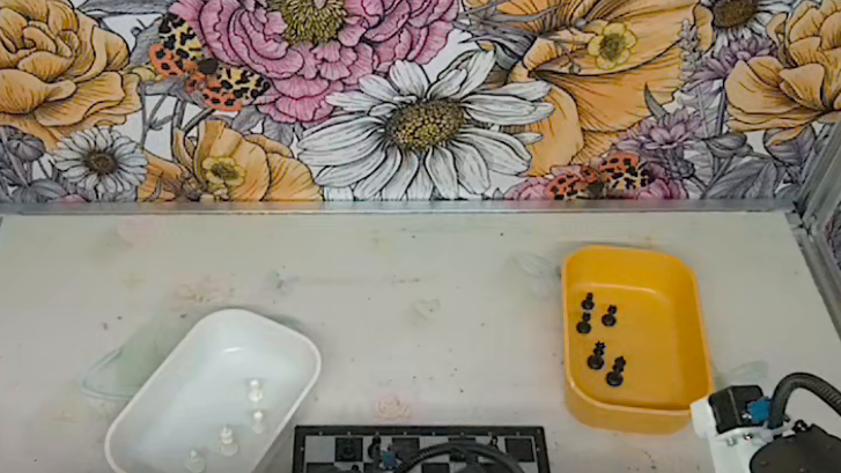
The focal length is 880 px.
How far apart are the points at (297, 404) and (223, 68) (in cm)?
44.9
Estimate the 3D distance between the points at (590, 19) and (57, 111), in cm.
69.8
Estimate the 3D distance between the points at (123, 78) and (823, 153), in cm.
95.6
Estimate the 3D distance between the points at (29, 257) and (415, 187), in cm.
55.0
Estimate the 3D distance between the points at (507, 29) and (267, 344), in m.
0.48
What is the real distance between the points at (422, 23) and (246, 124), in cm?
27.5
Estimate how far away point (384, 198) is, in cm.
128.8
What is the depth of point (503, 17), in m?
1.06
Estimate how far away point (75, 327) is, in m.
1.11
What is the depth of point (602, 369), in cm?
106.3
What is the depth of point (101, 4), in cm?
105.0
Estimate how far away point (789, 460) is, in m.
0.53
